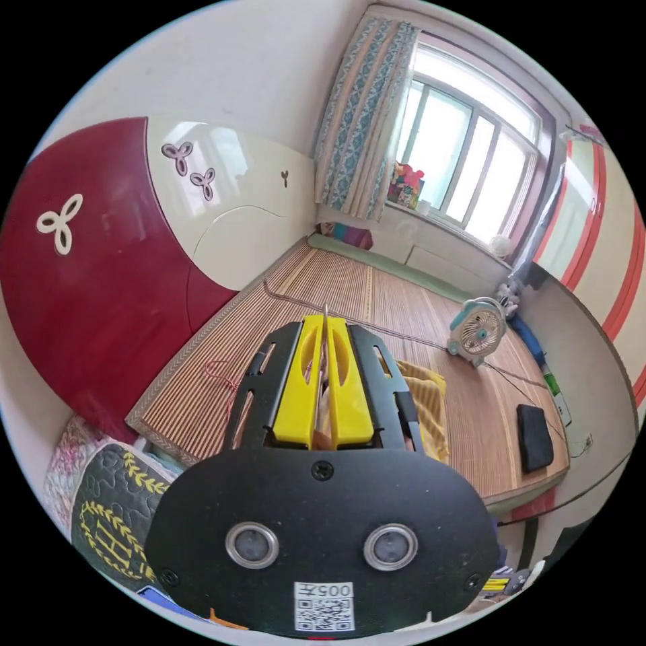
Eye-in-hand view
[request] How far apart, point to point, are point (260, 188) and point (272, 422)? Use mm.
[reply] Straight line: 750 millimeters.
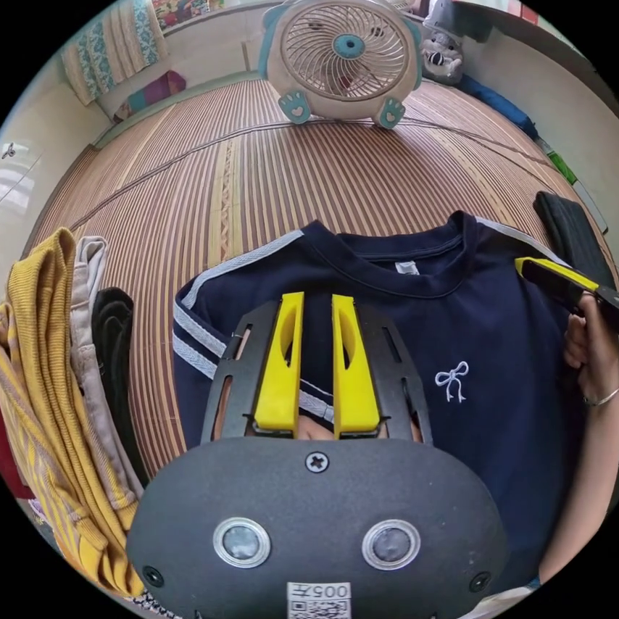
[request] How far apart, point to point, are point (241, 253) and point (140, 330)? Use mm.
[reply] Straight line: 138 millimeters.
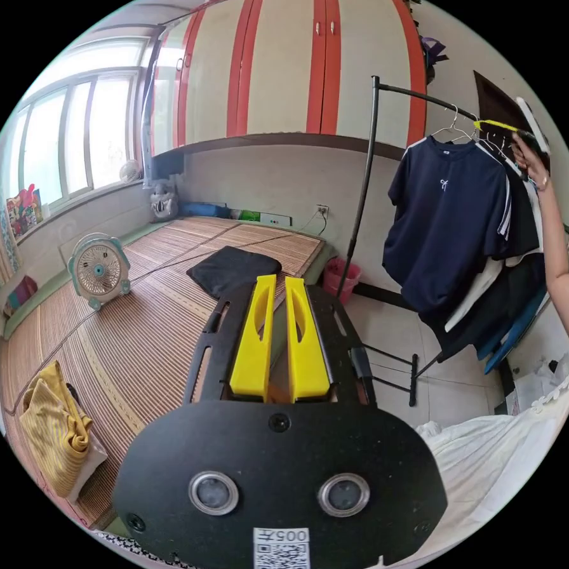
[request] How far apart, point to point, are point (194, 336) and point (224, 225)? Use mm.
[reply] Straight line: 965 millimeters.
